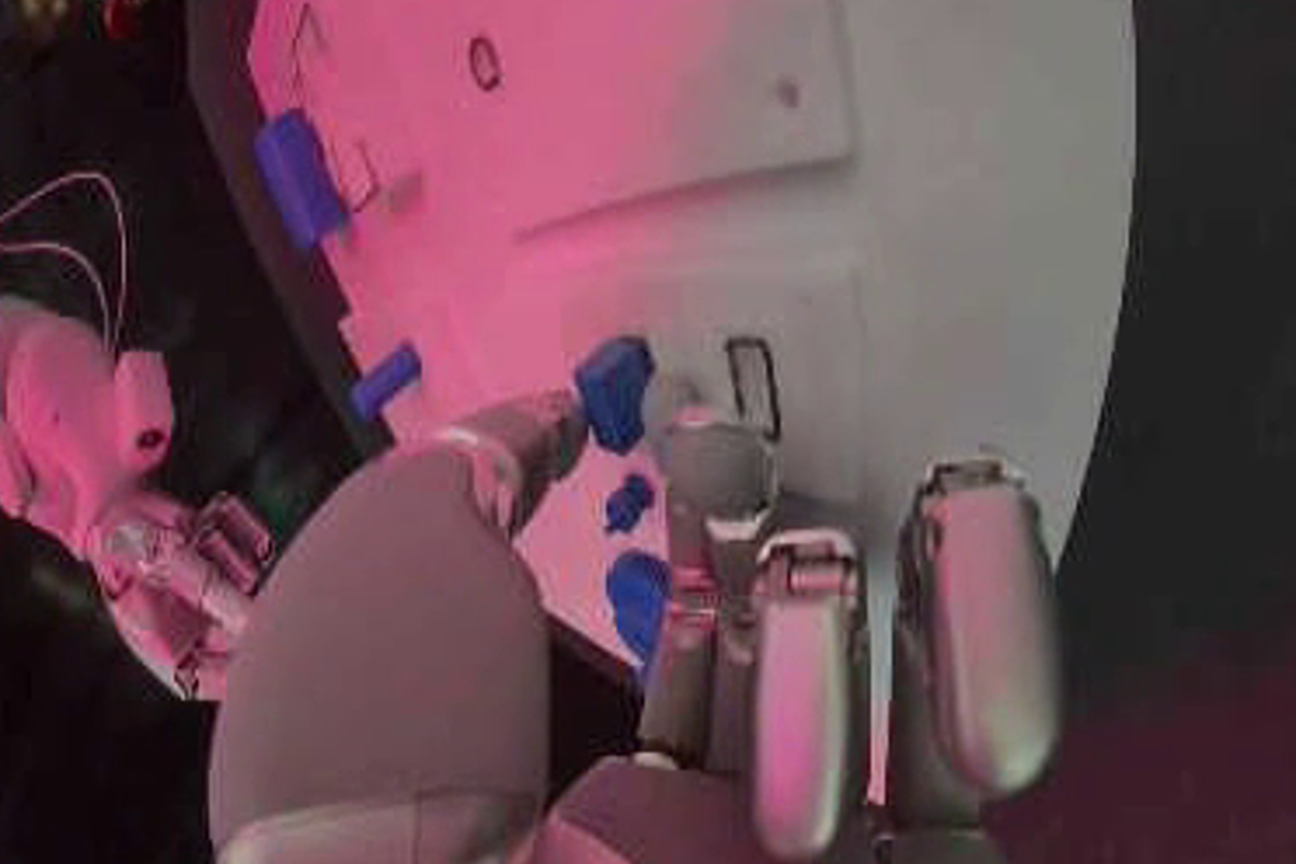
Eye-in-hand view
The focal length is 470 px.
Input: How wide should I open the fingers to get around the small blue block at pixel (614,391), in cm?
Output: 1.9 centimeters.
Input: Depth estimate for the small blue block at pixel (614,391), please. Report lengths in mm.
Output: 124 millimeters.
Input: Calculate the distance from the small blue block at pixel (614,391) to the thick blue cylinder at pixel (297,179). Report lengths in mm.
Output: 207 millimeters.
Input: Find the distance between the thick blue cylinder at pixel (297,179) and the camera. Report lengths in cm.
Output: 18.8 centimeters.
